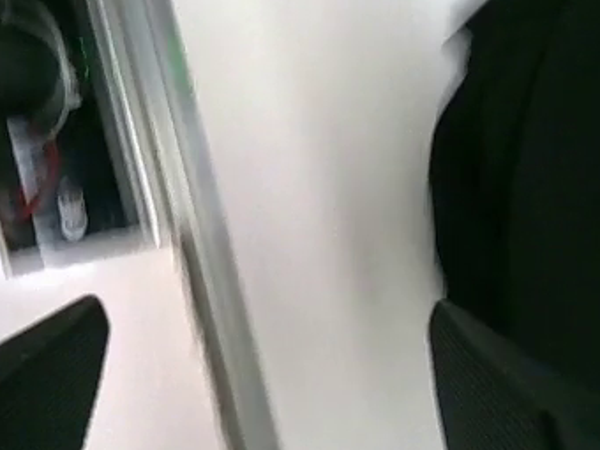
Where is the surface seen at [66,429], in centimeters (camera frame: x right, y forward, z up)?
(-4.2, 12.4, -3.7)

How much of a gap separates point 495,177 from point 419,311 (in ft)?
0.240

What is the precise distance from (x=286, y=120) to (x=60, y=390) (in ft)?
0.714

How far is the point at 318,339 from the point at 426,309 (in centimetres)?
5.8

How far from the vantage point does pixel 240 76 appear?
12.84 inches

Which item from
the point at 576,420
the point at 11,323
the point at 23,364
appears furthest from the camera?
the point at 11,323

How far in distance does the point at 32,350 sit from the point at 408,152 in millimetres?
215

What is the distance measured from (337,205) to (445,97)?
0.069 meters

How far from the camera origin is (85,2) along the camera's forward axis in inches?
13.82

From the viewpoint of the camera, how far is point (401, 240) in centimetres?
30.7

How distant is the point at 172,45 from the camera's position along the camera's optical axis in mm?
339

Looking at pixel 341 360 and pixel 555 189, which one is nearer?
pixel 555 189

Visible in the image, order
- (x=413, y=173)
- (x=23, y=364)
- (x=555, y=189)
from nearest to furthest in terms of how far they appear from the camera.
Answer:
(x=23, y=364), (x=555, y=189), (x=413, y=173)

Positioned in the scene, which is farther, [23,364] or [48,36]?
[48,36]

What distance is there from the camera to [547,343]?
26.8 cm

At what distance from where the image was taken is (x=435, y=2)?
28.0 centimetres

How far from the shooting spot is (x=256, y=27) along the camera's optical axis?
0.317 meters

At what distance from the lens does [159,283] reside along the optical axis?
1.212 ft

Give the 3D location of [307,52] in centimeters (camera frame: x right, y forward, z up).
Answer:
(0.3, 30.9, 7.7)

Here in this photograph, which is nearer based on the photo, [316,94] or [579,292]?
[579,292]

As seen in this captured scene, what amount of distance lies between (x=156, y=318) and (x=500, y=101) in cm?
21.4

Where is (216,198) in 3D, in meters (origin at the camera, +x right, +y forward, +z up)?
(-0.042, 0.345, 0.013)

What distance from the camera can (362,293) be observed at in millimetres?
321
